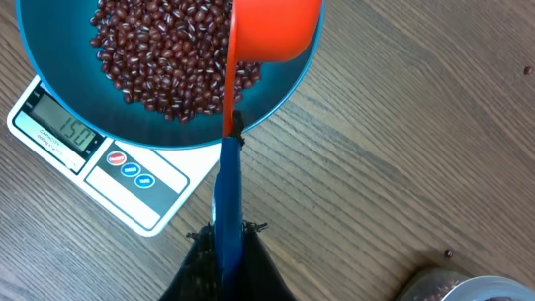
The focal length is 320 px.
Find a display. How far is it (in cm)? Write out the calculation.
Pixel: (66, 127)
Edge pixels: (37, 103), (88, 144)
Apparent size = sqrt((88 - 37)^2 + (144 - 103)^2) = 65 px
Actual size: about 5.1 cm
Distance = focal length * actual size / apparent size = 320 * 5.1 / 65 = 25.1 cm
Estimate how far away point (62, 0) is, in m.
0.197
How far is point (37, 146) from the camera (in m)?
0.251
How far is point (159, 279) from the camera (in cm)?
26.8
